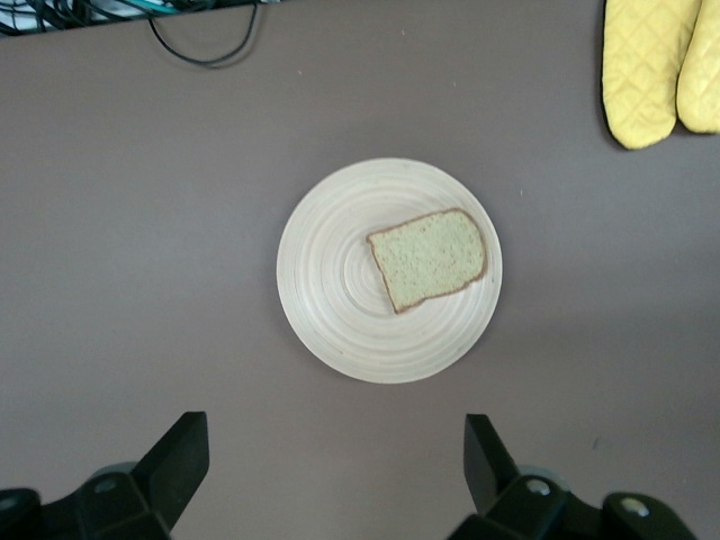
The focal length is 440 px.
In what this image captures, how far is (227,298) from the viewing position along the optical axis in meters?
0.634

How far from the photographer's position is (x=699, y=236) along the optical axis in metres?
0.614

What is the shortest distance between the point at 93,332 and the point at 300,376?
313 mm

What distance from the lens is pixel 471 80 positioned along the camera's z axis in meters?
0.612

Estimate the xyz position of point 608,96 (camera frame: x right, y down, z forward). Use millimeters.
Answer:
(338, -247, 598)

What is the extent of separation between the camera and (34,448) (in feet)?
2.127

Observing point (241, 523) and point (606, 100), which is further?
point (241, 523)

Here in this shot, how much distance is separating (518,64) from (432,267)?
12.28 inches

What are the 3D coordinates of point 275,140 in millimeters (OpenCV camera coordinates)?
(-126, -193, 622)

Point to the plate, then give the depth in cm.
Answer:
(338, 293), 61.8 cm

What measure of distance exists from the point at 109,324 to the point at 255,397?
24.1 cm

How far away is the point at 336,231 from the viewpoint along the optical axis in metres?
0.609

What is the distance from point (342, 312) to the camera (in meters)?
0.618

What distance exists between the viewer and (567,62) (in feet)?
1.991

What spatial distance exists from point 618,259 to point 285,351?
19.57 inches

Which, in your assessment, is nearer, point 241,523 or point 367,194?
point 367,194

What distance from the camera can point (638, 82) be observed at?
594 millimetres
